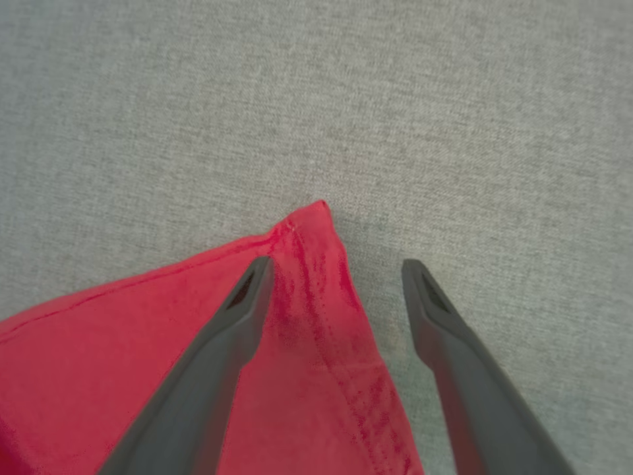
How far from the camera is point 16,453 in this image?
13.9 centimetres

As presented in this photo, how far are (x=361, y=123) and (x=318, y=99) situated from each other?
0.062 ft

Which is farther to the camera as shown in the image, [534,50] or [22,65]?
[22,65]

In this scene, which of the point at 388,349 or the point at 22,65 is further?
the point at 22,65

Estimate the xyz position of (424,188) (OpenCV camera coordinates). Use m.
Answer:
(0.039, -0.018, 0.117)

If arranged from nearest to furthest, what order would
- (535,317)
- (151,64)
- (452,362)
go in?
(452,362) → (535,317) → (151,64)

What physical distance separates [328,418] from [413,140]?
0.353ft

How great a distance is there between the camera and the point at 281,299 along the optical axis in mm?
122

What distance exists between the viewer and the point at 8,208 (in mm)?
142

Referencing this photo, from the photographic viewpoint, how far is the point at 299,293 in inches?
4.76

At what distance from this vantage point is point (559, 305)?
0.111 m

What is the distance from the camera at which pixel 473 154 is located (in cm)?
11.5

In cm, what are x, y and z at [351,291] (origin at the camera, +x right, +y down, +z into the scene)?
(1.3, 2.0, 12.0)

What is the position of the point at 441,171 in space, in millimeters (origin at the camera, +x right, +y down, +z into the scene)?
(45, -24, 117)

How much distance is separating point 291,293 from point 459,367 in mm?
68

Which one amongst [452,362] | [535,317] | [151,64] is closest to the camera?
[452,362]

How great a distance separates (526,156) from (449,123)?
3.0cm

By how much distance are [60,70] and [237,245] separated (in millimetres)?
112

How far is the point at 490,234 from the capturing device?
0.114 metres

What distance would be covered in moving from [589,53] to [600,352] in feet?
0.355

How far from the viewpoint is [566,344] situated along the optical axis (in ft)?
0.363

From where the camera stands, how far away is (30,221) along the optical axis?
140 millimetres

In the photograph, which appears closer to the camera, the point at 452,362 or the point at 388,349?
the point at 452,362
